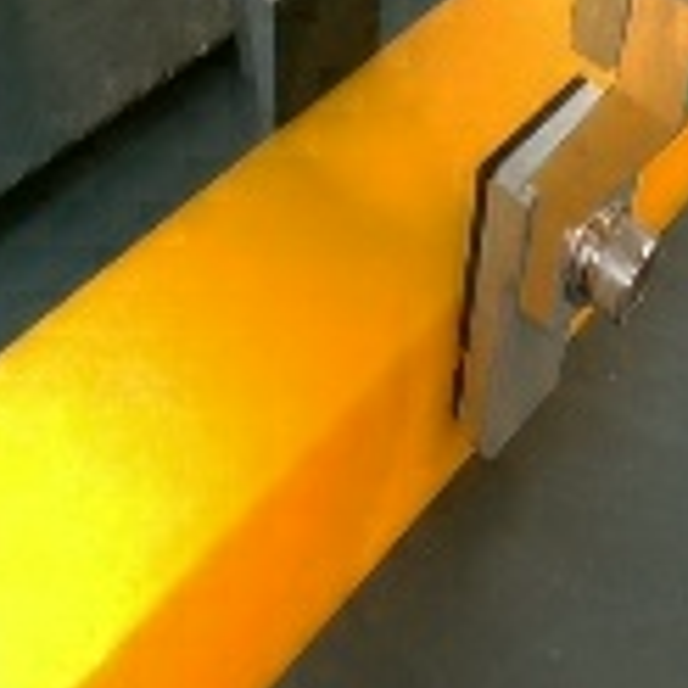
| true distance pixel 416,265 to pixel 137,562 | 2.0 inches. |
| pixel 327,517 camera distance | 4.6 inches. |
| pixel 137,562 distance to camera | 3.8 inches. |
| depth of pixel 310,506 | 4.5 inches. |
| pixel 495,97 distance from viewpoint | 5.7 inches. |
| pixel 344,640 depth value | 5.3 inches. |
